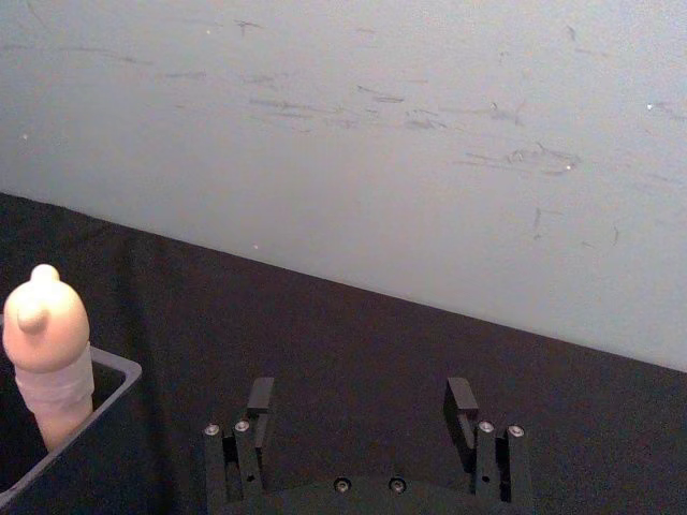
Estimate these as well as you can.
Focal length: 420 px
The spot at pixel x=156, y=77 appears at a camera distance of 39.4 cm.
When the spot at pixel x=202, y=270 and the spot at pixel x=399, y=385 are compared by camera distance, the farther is the spot at pixel x=202, y=270.
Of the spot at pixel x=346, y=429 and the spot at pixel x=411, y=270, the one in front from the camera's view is the spot at pixel x=346, y=429.
